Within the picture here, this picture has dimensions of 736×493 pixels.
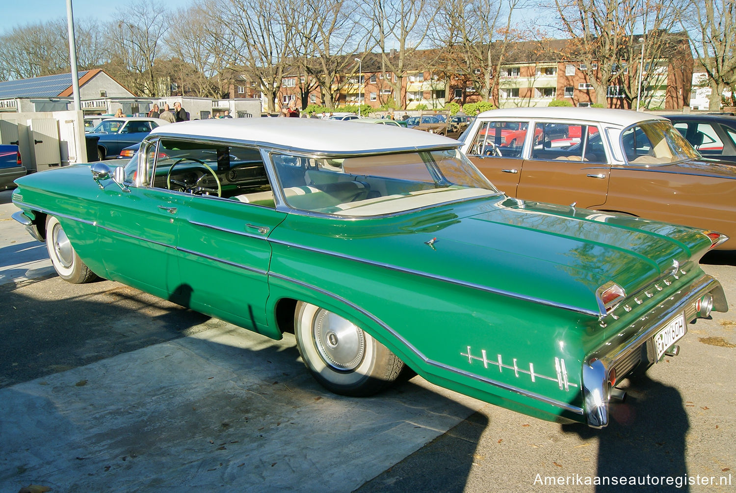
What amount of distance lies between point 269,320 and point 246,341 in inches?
33.0

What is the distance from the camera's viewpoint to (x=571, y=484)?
105 inches

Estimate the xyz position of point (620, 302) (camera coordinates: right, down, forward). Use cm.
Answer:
(114, 25, 272)

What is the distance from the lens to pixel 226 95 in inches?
2948

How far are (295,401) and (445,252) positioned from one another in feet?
4.10

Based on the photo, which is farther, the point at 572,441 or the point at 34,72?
the point at 34,72

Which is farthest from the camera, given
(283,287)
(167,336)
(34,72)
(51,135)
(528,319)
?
(34,72)

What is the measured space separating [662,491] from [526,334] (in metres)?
0.89

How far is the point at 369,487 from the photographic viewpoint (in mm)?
2639

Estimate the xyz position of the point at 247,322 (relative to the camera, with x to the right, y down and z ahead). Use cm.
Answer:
(-77, 48, 383)

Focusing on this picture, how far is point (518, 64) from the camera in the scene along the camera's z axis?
61125 millimetres

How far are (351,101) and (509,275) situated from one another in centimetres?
7119

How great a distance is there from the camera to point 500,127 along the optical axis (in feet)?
22.9

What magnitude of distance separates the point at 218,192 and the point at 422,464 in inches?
102

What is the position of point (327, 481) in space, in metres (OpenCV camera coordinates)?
(-0.18, 1.04, 2.68)

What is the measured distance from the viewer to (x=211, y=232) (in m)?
3.90

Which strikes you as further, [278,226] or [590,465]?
[278,226]

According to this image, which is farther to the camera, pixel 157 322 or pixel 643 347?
pixel 157 322

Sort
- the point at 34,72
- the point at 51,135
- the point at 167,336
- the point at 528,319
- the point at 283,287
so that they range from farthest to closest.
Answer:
the point at 34,72 > the point at 51,135 > the point at 167,336 > the point at 283,287 > the point at 528,319

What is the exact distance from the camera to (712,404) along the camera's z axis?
11.1 feet

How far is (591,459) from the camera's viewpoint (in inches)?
112

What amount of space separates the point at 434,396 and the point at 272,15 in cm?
5091

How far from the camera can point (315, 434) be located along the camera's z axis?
10.1 ft
